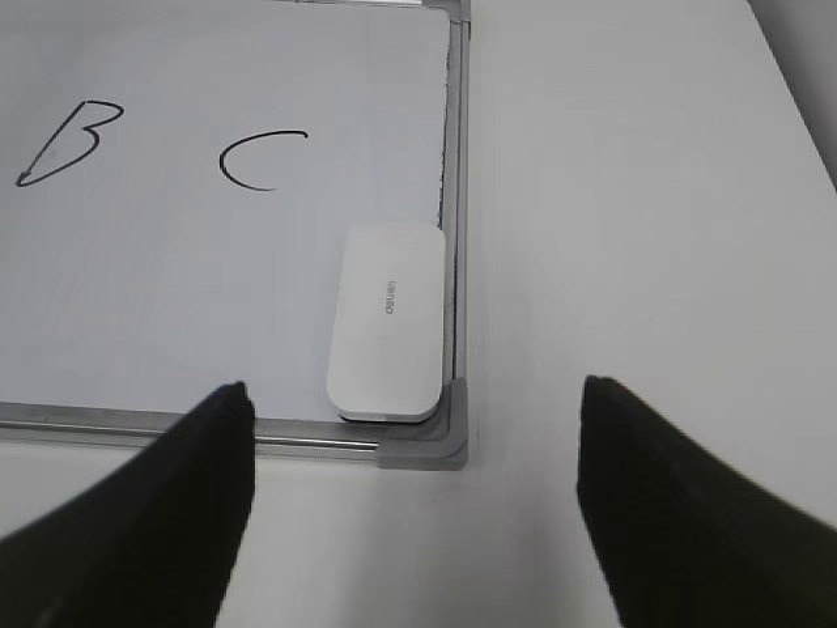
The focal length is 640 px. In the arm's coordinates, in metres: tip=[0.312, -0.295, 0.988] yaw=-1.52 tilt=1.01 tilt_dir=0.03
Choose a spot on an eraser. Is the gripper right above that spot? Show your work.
Eraser: pixel (387, 321)
Where the gripper would land: (390, 598)
Gap right in the picture ~ -0.003 m
Gap up in the picture ~ 0.135 m
Picture right, in the arm's axes = (cos(yaw), sin(yaw)) = (cos(-1.52), sin(-1.52)) = (0.051, -0.999)
Picture up, in the arm's axes = (-sin(yaw), cos(yaw)) = (0.999, 0.051)
Move = gap right * picture right + gap up * picture up = -0.003 * (0.051, -0.999) + 0.135 * (0.999, 0.051) = (0.135, 0.010) m
Goal = tip + move = (0.312, -0.295) + (0.135, 0.010) = (0.447, -0.285) m
Distance to move = sqrt(0.135**2 + 0.010**2) = 0.135 m
Lined up (within 0.02 m)? 0.135 >= 0.02, so no
